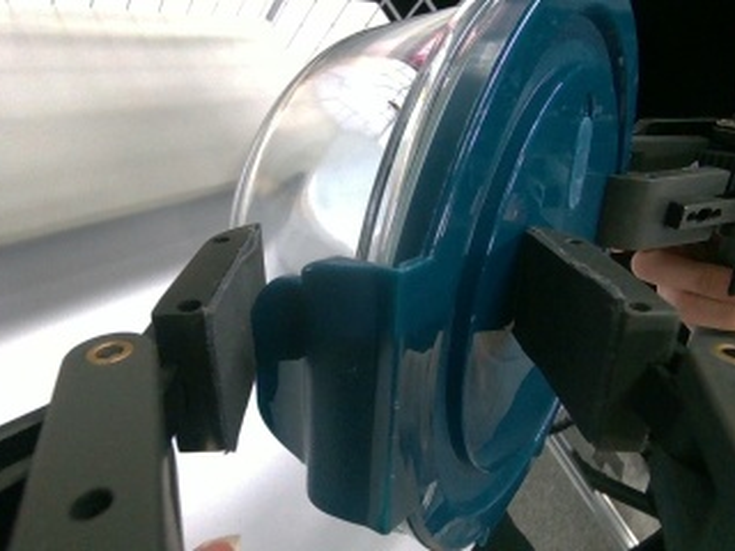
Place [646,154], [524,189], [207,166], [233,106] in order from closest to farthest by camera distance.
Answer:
[524,189] → [646,154] → [207,166] → [233,106]

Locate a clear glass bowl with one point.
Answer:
[334, 127]

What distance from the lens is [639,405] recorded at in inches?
3.21

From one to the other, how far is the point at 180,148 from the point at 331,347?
0.925 feet

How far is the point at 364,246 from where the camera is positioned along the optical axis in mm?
93

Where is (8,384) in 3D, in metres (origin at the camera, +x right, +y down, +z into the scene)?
(-0.161, 0.049, 0.218)

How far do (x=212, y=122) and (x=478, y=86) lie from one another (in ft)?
1.00

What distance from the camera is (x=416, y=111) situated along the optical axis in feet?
0.30

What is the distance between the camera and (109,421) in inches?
2.37

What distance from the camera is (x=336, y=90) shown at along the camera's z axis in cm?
12.7

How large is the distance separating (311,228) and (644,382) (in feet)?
0.24

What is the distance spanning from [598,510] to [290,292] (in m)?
1.71

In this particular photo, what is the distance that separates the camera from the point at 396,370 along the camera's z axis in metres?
0.09

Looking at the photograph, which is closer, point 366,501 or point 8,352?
point 366,501

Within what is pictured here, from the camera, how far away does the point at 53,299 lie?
0.25 metres

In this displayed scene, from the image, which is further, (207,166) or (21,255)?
(207,166)

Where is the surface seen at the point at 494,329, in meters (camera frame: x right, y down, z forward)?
(0.029, 0.012, 0.114)

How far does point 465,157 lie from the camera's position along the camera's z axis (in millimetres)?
87
